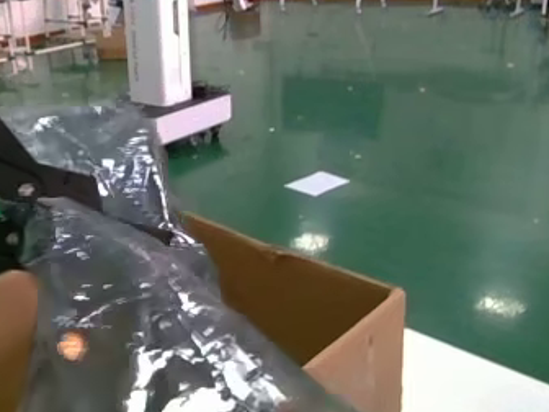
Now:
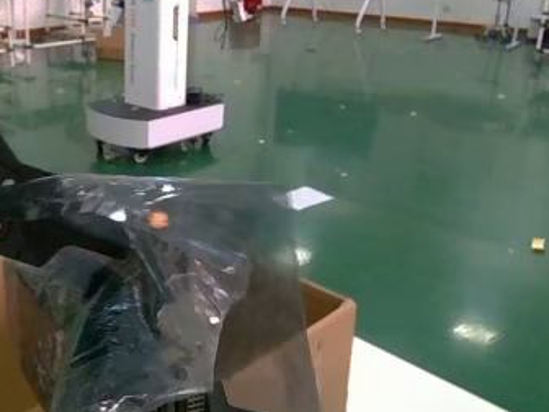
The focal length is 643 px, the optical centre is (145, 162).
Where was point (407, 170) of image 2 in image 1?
[422, 147]
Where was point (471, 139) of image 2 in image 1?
[484, 111]
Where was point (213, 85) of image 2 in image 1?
[218, 77]
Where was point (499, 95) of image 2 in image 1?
[507, 64]
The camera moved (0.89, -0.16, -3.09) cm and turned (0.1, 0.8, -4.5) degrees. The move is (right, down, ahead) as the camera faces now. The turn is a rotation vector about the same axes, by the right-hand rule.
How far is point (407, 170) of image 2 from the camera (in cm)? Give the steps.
In image 1: (422, 147)
Lens distortion: small
With the camera's turn undone = (422, 147) rotated by (-0.1, -0.8, 4.5) degrees = (412, 170)
Shift in x = 412 − 407 = 5 px, too small to triangulate
Estimated depth ≈ 305.2 cm
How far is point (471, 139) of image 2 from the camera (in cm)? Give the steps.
In image 1: (484, 111)
Lens distortion: small
With the camera's turn undone = (484, 111) rotated by (-0.1, -0.8, 4.5) degrees = (475, 139)
Shift in x = 475 − 471 = 4 px, too small to triangulate
Estimated depth ≈ 347.6 cm
